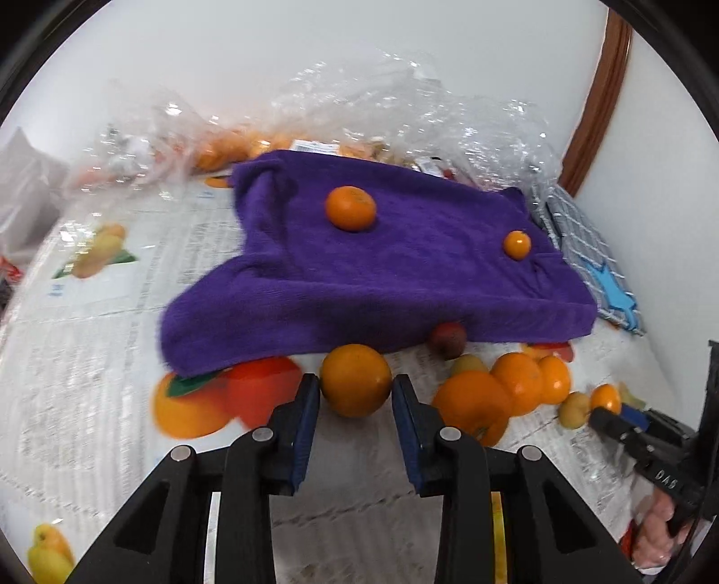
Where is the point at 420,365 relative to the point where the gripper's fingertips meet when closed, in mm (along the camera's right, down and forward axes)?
(40, -3, 31)

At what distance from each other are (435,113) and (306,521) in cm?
47.4

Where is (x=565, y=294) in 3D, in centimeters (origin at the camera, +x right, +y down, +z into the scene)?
(23.6, -1.9, 24.4)

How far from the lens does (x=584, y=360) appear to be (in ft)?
0.677

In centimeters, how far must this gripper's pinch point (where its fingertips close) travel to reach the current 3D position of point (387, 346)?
3.6

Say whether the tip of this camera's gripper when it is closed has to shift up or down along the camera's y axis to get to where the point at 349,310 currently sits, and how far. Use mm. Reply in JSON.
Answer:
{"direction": "up", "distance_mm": 35}

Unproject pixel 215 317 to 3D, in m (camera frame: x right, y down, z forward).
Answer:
(-0.065, 0.003, 0.117)

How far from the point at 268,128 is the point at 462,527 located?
1.303 ft

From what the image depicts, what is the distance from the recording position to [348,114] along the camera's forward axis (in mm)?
312

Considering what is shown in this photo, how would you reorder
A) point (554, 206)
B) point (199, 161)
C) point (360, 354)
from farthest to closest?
point (554, 206)
point (199, 161)
point (360, 354)

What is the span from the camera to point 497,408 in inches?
4.38

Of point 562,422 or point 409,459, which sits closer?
point 409,459

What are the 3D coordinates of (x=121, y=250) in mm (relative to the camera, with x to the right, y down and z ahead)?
(-188, -49, 159)

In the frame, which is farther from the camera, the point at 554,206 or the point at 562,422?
the point at 554,206

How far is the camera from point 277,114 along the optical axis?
0.925 feet

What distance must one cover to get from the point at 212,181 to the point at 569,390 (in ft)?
1.241

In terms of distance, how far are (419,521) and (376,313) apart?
0.108 meters

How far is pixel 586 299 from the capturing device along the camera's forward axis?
0.224 m

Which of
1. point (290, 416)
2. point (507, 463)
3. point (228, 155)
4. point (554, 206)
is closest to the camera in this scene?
point (507, 463)

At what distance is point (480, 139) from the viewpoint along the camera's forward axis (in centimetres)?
33.8

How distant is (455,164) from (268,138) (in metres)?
0.258

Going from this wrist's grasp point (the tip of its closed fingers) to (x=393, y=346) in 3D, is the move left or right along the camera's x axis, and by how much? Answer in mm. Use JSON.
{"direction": "right", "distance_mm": 22}

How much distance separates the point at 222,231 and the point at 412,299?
16.0cm

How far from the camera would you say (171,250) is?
0.173 m

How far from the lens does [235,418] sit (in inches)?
4.51

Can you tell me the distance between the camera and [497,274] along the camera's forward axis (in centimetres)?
24.3

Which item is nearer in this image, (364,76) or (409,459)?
(409,459)
